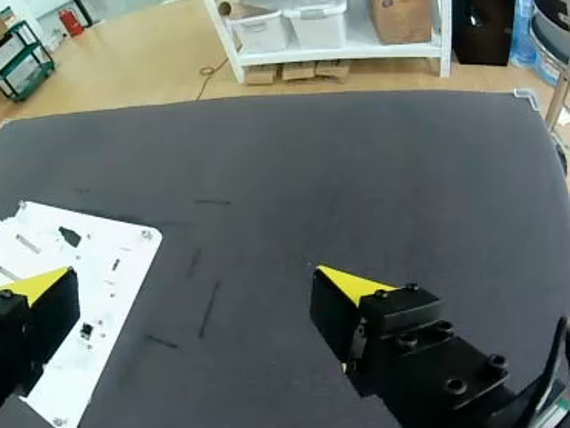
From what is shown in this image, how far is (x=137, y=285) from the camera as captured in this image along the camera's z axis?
1.012 ft

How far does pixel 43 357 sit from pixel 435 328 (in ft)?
0.352

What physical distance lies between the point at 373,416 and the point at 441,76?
149.0 cm

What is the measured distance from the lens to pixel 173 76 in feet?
5.773

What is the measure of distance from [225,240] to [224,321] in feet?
0.278

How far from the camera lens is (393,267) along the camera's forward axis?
27.9 centimetres

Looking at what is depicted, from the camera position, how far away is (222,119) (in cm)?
43.0

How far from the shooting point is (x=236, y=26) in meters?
1.319

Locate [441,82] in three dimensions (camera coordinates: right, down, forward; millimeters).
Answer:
(749, -549, 1289)

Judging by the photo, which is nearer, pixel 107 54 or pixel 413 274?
pixel 413 274

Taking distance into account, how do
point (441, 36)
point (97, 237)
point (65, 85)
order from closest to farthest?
point (97, 237), point (441, 36), point (65, 85)

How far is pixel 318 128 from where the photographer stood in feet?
1.259

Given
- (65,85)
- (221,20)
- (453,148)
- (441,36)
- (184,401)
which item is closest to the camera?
(184,401)

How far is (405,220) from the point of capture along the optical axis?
0.980 feet

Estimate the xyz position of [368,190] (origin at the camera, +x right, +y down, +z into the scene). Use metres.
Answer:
(0.086, -0.022, 0.325)

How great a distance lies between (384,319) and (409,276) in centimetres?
21.6

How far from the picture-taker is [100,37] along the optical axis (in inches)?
99.04

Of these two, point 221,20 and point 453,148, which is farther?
point 221,20

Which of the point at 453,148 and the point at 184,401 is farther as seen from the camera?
the point at 453,148

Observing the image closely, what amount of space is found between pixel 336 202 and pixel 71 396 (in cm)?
33.7

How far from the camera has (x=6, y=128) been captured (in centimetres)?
60.4

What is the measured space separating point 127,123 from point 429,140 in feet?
1.480

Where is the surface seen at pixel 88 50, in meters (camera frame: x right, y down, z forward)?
(-1.849, -1.565, 2.429)
